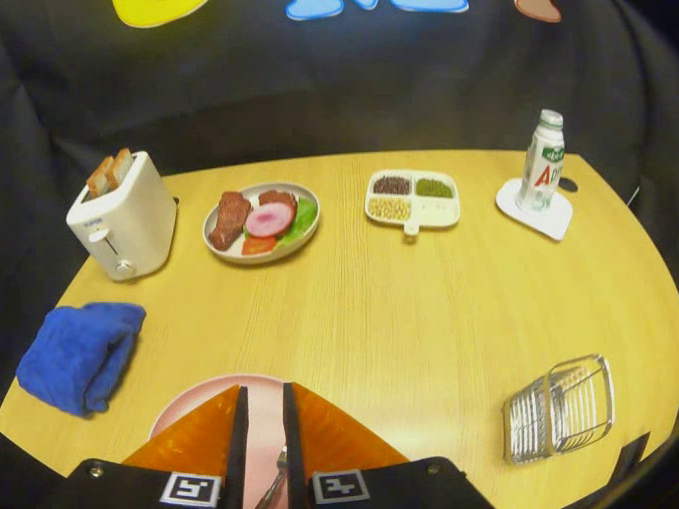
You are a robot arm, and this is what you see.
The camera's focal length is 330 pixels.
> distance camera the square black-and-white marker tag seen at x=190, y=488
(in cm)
5.5 cm
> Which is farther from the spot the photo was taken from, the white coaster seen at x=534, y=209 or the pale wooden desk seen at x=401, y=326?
the white coaster
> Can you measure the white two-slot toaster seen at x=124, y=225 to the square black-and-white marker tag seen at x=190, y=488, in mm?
465 mm
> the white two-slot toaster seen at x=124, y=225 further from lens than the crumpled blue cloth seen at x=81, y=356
yes
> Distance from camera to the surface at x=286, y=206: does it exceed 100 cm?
no
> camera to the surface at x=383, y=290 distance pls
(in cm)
43.9 cm
